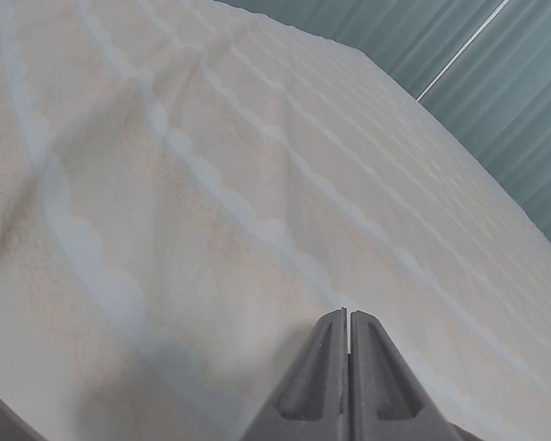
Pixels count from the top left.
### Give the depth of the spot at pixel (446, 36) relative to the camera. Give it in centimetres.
86 centimetres

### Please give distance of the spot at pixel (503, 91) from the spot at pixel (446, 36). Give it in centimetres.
39 centimetres

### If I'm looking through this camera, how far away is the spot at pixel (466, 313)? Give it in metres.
0.18 metres

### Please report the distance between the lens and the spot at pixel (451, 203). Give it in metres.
0.32 metres

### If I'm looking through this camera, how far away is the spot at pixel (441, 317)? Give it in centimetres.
17 centimetres

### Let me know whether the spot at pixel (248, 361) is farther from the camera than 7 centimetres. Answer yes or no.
yes

